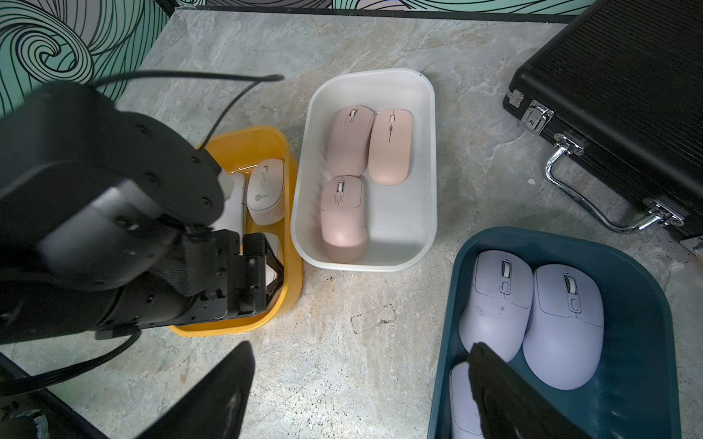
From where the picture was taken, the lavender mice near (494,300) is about 24.5 cm away.
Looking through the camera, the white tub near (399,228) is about 32.7 cm away.
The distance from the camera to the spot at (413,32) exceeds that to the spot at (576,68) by 14.8 cm.
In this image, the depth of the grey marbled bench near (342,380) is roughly 28.6 cm.
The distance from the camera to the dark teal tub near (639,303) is 21.6 cm.
